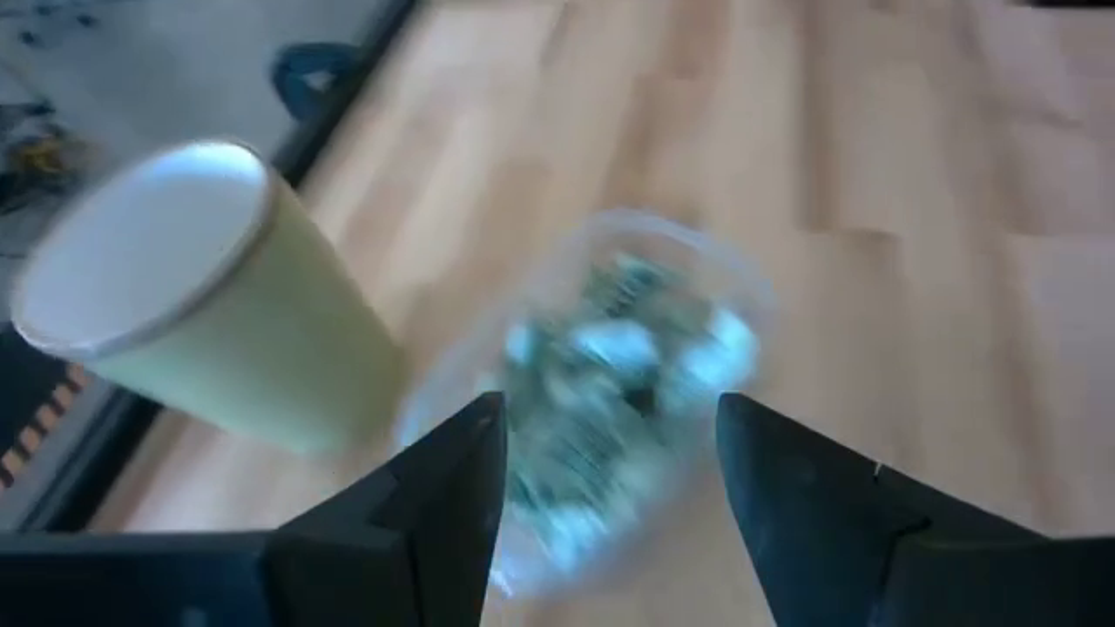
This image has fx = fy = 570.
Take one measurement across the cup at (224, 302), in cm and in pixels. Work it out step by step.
Real size ~ 9.2 cm
Edges: (178, 408), (280, 175)
Size in the image = sqrt((280 - 178)**2 + (408 - 175)**2) = 254 px
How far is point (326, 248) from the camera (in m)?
0.23
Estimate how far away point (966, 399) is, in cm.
21.3
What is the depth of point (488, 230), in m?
0.32
